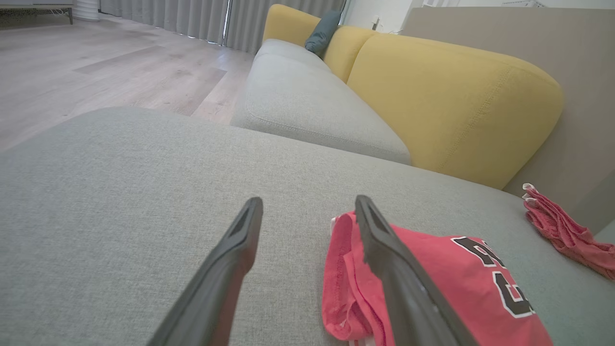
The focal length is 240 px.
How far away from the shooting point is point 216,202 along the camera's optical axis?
25.3 centimetres

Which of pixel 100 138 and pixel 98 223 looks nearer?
pixel 98 223

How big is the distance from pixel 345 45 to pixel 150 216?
6.345 feet

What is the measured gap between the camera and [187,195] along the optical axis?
0.249 metres

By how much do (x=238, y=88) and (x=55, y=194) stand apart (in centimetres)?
188.6

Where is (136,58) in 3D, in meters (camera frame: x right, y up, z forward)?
(-1.321, 0.962, 1.760)

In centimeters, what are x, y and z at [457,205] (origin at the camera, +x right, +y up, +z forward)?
(26.3, -4.0, 40.4)

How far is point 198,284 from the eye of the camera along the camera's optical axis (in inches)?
2.49

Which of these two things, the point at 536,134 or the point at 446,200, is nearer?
the point at 446,200

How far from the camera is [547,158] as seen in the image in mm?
673

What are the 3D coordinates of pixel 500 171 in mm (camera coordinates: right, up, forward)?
(609, 36, 718)

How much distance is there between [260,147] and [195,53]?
2.702 meters

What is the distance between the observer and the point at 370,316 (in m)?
0.170

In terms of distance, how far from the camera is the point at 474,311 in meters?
0.197

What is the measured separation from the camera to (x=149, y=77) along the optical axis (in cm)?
153.0

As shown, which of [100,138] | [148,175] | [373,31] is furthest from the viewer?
[373,31]

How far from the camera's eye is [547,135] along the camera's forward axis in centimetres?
65.3

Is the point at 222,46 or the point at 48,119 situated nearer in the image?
the point at 48,119

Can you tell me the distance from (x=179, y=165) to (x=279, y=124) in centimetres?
36.9

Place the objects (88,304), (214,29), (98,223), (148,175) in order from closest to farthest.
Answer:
(88,304), (98,223), (148,175), (214,29)

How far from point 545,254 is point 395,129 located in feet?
2.166

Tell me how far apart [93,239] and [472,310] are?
0.325m

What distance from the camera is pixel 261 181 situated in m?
0.304
